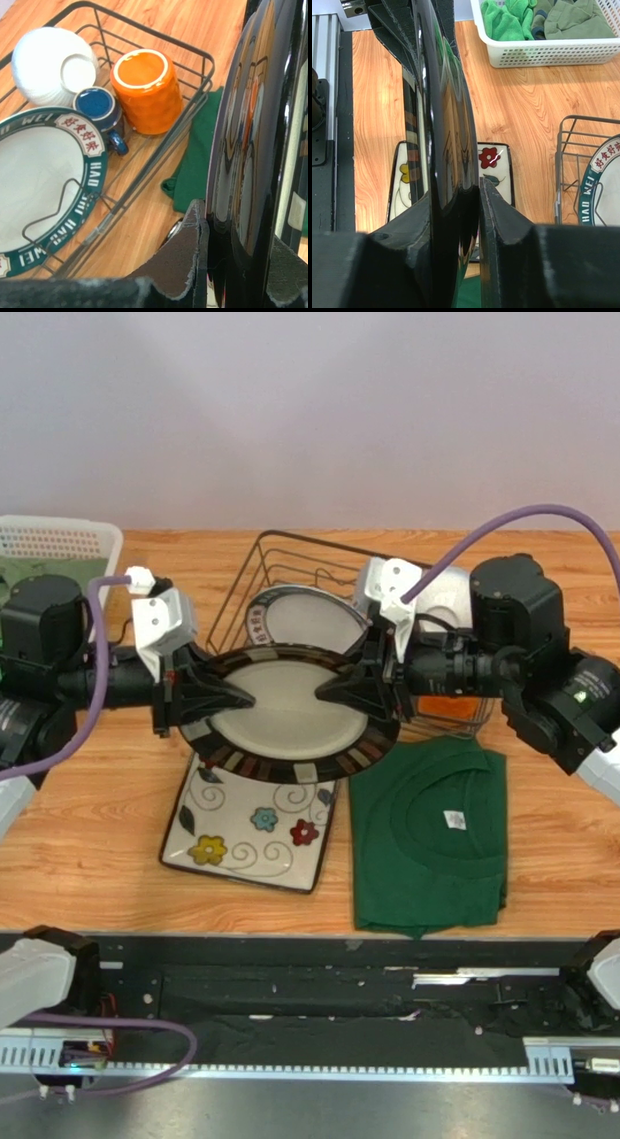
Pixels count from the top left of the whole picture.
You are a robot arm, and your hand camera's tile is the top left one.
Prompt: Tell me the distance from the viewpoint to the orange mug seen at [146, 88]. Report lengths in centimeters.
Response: About 47.1 cm.

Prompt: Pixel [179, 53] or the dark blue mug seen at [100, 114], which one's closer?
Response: The dark blue mug seen at [100, 114].

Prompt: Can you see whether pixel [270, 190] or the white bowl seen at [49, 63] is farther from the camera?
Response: The white bowl seen at [49, 63].

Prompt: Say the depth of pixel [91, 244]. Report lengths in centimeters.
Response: About 49.2 cm.

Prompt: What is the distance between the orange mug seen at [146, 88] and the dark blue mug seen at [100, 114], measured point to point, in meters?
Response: About 0.066 m.

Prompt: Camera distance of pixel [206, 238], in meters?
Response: About 0.102 m.

